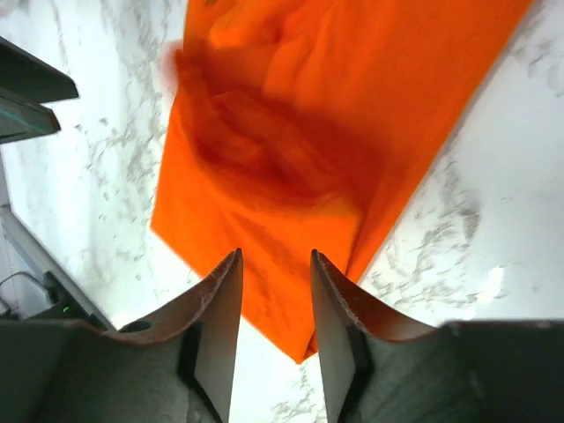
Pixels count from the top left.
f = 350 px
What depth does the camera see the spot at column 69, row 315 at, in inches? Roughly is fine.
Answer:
22 inches
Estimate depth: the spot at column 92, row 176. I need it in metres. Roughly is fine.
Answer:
0.42 metres
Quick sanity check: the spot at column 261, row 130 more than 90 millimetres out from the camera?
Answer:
yes
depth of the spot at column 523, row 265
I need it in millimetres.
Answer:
166 millimetres
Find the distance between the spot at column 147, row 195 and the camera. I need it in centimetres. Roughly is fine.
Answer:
35 centimetres
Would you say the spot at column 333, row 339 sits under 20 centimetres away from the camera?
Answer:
yes
